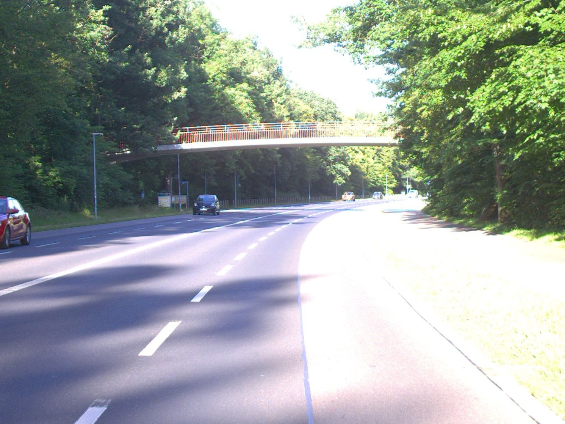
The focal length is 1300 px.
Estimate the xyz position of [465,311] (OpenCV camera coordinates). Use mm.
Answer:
(2375, 1288, 16885)

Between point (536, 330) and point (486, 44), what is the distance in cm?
2086

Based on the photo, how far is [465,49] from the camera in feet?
114

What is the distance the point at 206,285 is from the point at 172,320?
225 inches

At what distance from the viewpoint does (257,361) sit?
39.1 ft

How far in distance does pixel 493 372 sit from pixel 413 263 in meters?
15.6

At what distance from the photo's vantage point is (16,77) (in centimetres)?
5660

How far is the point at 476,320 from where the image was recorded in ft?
51.5

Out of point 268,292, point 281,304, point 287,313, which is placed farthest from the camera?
point 268,292

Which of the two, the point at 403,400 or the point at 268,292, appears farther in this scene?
the point at 268,292

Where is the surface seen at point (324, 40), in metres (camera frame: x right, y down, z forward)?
(2.31, -9.41, 71.88)

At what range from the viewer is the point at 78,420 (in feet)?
28.9

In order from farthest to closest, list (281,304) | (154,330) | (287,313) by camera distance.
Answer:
(281,304) > (287,313) > (154,330)

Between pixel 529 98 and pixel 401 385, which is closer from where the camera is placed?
pixel 401 385

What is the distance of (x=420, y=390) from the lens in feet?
34.0

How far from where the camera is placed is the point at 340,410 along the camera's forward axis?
919cm

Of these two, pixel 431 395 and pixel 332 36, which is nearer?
pixel 431 395

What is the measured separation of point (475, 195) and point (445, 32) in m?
30.2

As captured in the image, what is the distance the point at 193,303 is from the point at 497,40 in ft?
60.1

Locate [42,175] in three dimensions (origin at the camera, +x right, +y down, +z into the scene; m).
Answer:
(-14.62, -2.18, 79.18)

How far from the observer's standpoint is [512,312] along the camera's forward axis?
15.9m

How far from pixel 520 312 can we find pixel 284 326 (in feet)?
9.40

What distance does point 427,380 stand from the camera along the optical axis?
10897 mm
